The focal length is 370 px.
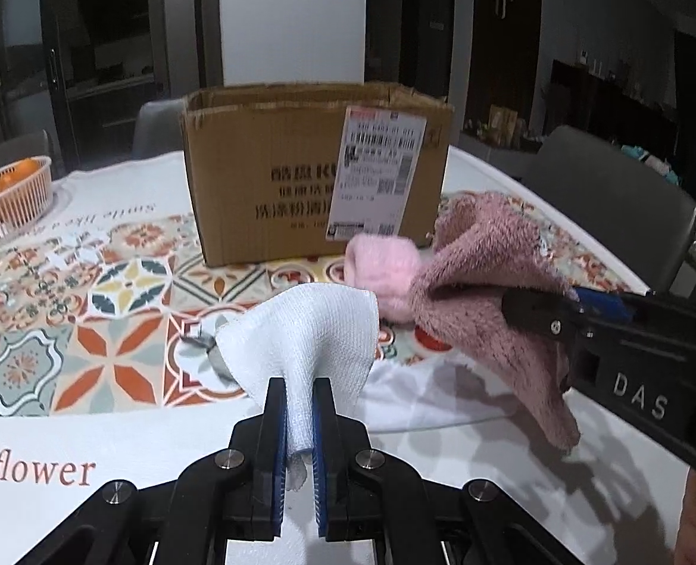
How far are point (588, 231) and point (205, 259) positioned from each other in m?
0.569

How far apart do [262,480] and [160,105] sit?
2.557 feet

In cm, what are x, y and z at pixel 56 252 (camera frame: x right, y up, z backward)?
(-35.0, 4.1, -34.1)

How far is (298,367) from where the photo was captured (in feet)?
0.421

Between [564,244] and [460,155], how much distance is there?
0.347 metres

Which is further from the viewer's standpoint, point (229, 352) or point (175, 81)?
point (175, 81)

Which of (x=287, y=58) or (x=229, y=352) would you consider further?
(x=287, y=58)

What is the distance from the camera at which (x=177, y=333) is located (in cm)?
25.8

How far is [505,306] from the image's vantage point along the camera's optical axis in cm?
15.5

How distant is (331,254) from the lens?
35.7 centimetres

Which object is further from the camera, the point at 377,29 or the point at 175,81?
the point at 377,29

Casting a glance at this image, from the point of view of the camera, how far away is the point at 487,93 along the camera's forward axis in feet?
7.625

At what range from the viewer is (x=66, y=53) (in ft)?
7.309

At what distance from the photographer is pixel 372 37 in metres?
3.083

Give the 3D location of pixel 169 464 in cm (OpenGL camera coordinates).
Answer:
(-10.0, -10.6, -17.4)

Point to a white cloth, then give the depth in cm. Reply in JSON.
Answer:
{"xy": [302, 343], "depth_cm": 13.4}

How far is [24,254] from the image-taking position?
33.3 cm

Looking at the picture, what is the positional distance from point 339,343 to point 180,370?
0.484ft
